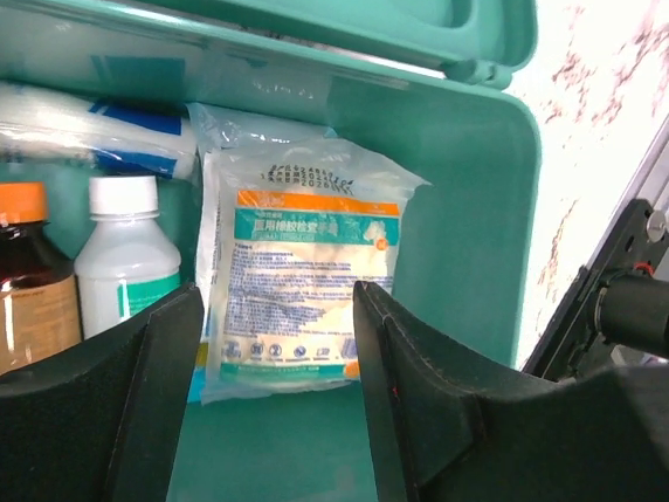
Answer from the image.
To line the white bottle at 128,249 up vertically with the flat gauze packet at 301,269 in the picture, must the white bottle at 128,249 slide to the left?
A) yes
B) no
B)
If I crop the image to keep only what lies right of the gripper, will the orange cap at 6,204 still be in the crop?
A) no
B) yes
A)
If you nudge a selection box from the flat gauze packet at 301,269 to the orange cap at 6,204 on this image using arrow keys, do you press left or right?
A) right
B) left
B)
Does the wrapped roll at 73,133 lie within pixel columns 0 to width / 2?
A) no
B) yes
B)
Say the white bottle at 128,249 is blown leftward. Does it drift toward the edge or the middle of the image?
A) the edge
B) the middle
A)
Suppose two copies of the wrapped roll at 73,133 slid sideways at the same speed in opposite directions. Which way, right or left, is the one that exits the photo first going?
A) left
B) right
A)
